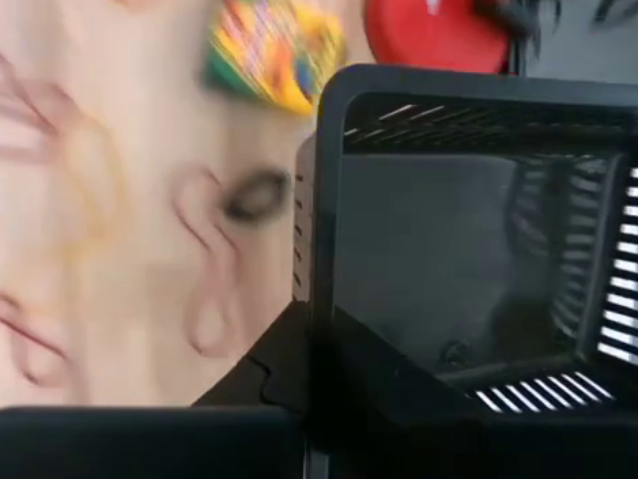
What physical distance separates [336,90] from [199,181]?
0.870 feet

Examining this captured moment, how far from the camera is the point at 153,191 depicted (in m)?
0.312

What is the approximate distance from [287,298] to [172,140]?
0.512ft

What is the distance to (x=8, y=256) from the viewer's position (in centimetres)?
27.2

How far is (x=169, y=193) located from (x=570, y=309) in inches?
10.06

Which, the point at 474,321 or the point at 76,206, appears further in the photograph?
the point at 76,206

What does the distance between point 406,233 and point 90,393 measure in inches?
10.52

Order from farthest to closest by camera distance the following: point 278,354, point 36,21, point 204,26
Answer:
point 204,26 > point 36,21 > point 278,354

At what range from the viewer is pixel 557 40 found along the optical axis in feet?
1.484

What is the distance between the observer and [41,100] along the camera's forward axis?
273 millimetres

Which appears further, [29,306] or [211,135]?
[211,135]

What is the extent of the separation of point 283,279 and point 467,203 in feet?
0.727

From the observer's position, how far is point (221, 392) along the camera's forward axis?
6.2 centimetres

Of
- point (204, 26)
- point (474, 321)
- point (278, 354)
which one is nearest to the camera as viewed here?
point (278, 354)

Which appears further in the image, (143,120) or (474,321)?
(143,120)

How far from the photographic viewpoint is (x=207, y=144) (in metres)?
0.327

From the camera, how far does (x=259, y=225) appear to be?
0.352 m

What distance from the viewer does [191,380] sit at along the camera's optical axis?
1.106 ft

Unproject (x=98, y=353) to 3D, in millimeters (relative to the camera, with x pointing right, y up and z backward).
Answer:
(-159, -82, -304)

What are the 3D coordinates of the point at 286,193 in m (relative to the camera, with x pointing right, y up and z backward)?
(-0.027, 0.037, -0.360)

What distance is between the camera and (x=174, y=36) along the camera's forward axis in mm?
309

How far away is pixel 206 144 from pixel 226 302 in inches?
4.84

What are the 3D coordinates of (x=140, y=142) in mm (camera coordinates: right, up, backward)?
(-127, 69, -305)
